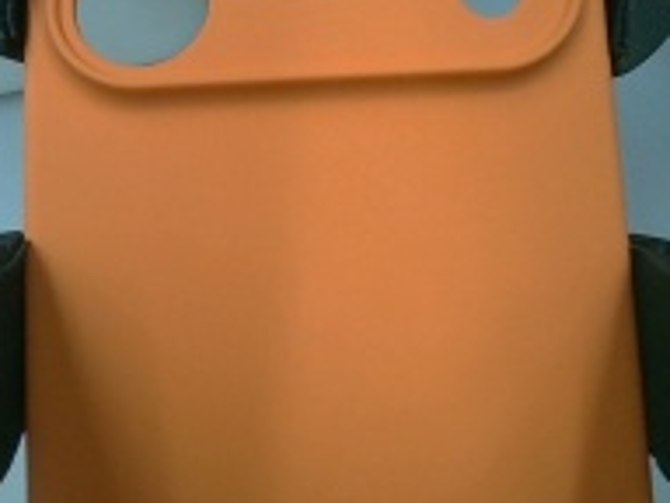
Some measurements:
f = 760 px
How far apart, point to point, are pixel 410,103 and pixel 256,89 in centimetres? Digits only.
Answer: 1.8
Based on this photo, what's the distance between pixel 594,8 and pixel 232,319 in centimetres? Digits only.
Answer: 5.6
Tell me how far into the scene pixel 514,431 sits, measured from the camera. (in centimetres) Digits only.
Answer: 8.7
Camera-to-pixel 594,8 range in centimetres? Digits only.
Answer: 9.2
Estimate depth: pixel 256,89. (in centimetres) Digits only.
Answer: 8.7
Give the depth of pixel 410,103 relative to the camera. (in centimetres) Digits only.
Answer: 8.8
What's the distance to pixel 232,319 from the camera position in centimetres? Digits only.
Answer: 8.6
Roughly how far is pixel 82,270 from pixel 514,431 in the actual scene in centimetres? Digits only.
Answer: 5.2
